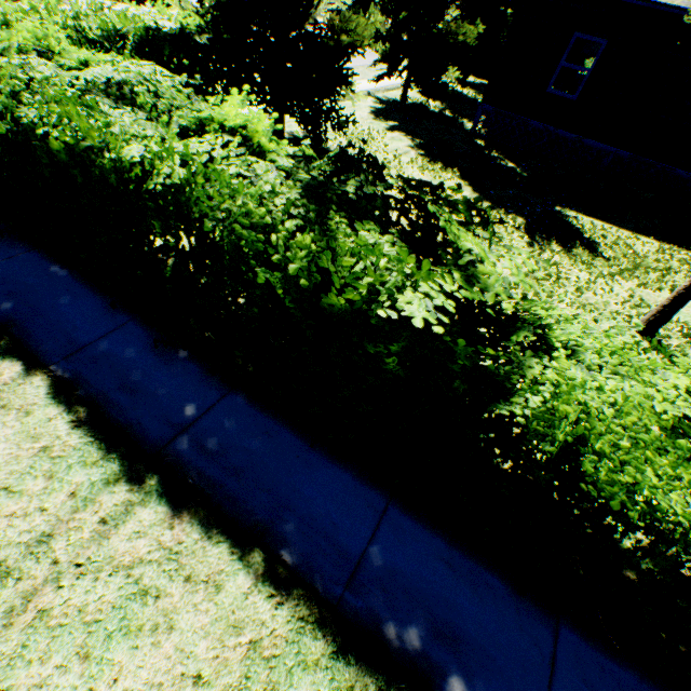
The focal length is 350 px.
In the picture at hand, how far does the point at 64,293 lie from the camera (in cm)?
474

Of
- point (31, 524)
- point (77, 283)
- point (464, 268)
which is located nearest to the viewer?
point (464, 268)

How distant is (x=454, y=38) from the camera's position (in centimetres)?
1356

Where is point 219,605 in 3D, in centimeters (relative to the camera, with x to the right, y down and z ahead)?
(-102, 212, 281)

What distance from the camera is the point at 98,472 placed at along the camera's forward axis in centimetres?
332

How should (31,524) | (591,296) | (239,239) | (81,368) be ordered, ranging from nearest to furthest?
(239,239) → (31,524) → (81,368) → (591,296)

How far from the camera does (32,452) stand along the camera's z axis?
3.33m

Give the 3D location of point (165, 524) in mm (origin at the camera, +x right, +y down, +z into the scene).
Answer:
(-1627, 1617, 3127)

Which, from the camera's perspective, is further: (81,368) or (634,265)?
(634,265)

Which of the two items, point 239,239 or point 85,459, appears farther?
point 85,459

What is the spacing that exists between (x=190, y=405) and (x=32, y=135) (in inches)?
125

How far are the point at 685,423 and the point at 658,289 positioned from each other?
7.22m

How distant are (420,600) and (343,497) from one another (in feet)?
3.60

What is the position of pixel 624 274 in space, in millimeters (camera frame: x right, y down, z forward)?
(6500, -1647, 8047)

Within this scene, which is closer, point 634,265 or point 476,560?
point 476,560

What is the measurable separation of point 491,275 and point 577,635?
3323mm

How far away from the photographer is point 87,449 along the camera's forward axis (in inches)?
135

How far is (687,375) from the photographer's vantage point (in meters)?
2.65

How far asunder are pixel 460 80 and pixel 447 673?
72.7ft

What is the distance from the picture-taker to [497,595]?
320 cm

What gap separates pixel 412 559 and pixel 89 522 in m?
2.95

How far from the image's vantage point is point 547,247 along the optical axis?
830cm

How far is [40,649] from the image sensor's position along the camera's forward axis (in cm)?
248
